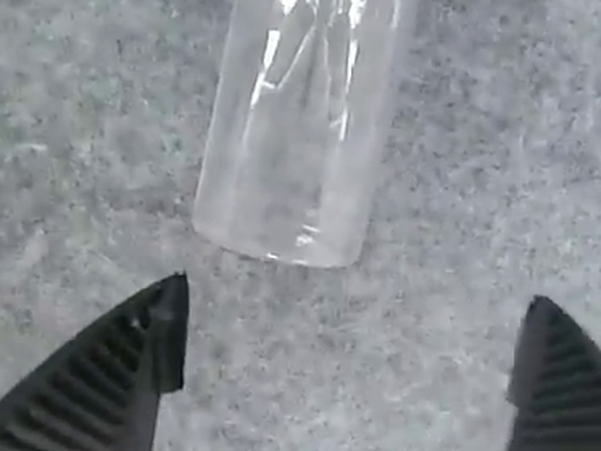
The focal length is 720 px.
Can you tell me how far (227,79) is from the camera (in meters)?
0.192

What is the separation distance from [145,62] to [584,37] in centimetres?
12.8

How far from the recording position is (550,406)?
10.1 centimetres

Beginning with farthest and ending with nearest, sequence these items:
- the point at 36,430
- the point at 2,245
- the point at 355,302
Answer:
1. the point at 355,302
2. the point at 2,245
3. the point at 36,430

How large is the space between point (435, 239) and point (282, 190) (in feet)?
0.161

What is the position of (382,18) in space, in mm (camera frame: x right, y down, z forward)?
(23, -57, 199)

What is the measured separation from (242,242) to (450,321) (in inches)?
2.71

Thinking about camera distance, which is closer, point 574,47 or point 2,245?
point 2,245

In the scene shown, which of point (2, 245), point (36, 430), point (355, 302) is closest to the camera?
point (36, 430)

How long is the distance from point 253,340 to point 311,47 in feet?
0.273

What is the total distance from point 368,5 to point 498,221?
0.246ft

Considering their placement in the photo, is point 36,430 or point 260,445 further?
point 260,445

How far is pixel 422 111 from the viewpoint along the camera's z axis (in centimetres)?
20.7

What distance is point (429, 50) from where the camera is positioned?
20.5 centimetres

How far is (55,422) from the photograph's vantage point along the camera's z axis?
0.095 metres

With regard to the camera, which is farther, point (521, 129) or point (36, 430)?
point (521, 129)

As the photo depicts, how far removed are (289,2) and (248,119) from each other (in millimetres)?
33

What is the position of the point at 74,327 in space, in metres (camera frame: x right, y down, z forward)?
(-0.060, 0.027, 0.194)

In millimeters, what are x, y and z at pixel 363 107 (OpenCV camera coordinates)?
(18, -33, 203)

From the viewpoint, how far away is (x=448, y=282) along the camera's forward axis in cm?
21.9

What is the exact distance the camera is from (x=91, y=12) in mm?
180

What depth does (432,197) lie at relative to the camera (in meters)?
0.213

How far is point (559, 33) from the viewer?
0.213 meters
